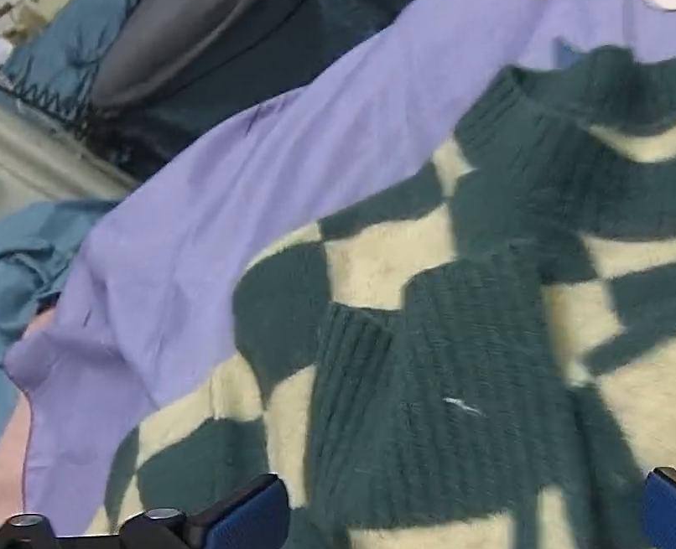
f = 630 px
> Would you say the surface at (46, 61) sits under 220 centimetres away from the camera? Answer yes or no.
Yes.
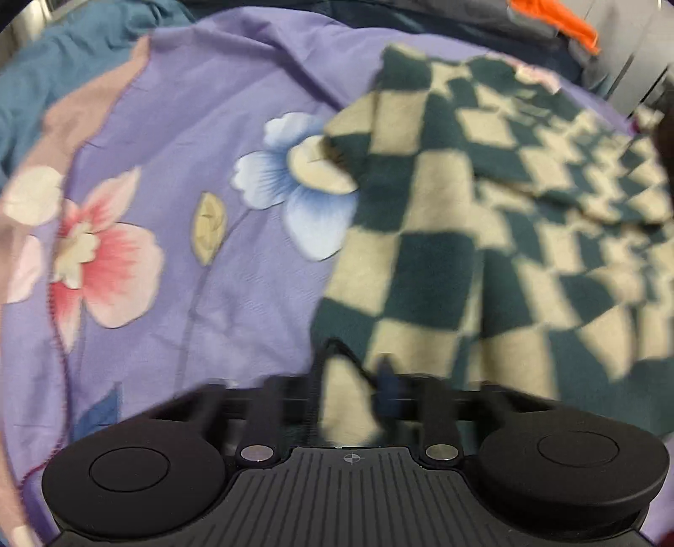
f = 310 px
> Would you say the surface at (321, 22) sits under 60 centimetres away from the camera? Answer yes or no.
Yes.
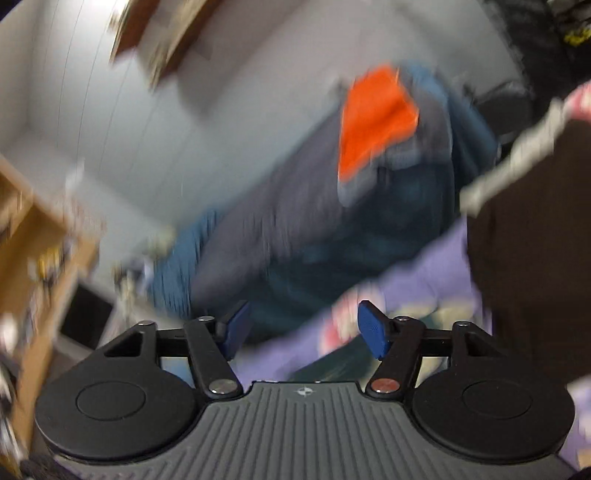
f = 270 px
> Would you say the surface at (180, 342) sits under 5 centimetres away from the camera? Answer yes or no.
No.
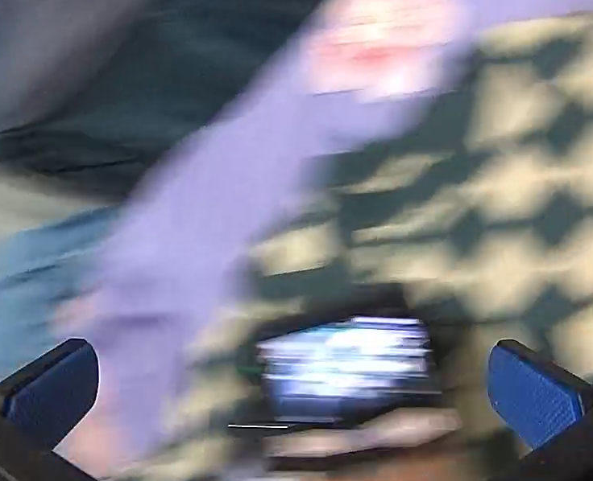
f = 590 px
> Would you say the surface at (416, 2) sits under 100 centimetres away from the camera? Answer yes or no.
Yes.
